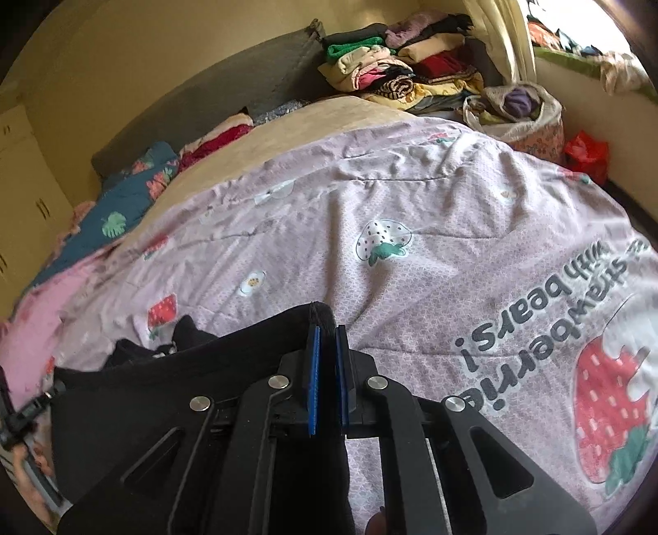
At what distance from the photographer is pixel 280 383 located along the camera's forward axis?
0.075 meters

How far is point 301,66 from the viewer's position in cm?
130.5

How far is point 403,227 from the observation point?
232 millimetres

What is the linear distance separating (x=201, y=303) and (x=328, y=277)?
0.150 m

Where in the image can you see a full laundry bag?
[518, 110]

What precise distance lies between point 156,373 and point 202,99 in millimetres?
1883

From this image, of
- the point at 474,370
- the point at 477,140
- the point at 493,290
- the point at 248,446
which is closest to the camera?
the point at 248,446

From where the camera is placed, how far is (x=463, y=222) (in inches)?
8.12

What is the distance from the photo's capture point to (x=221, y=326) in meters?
0.222

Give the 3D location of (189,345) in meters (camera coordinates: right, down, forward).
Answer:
(-0.124, 0.069, 0.197)

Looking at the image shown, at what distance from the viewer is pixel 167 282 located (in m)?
0.318

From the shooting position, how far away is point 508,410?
96 mm

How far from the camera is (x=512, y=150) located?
10.47 inches

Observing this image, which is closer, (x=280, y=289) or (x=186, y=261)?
(x=280, y=289)

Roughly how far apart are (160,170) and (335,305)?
52.39 inches

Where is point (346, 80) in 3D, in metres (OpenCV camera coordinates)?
(0.110, -1.044, 1.103)

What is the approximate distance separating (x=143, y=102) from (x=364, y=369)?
240.5 centimetres

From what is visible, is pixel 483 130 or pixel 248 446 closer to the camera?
pixel 248 446

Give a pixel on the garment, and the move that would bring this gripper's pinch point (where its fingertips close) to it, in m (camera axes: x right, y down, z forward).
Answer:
(165,395), offset (-0.140, 0.071, 0.035)
